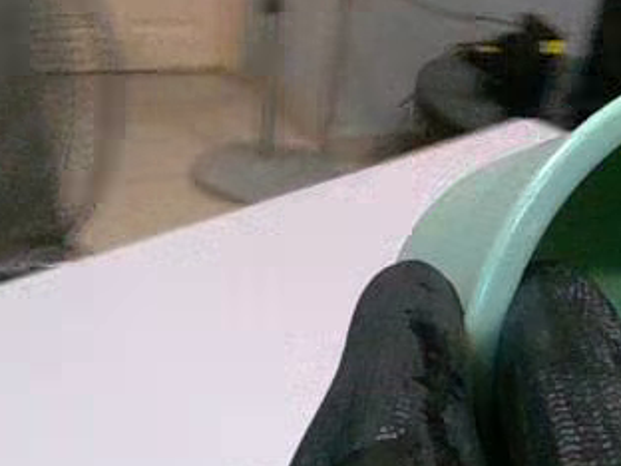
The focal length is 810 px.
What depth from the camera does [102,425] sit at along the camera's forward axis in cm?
35.4

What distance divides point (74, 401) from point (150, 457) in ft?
0.165

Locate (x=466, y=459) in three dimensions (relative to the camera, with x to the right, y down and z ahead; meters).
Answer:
(0.012, 0.017, 0.060)

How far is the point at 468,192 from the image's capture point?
0.129 m

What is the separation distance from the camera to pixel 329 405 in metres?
0.069

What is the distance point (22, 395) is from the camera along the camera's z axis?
14.54 inches

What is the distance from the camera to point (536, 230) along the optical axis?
8.7 cm

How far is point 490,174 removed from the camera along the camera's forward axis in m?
0.127

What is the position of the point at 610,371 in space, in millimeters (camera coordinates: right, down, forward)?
(25, 12, 66)

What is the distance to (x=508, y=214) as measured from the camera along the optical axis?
0.089 meters

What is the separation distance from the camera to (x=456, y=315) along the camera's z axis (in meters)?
0.080

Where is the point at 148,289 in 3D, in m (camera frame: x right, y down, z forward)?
(-0.085, 0.030, 0.444)

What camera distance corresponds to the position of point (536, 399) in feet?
0.220
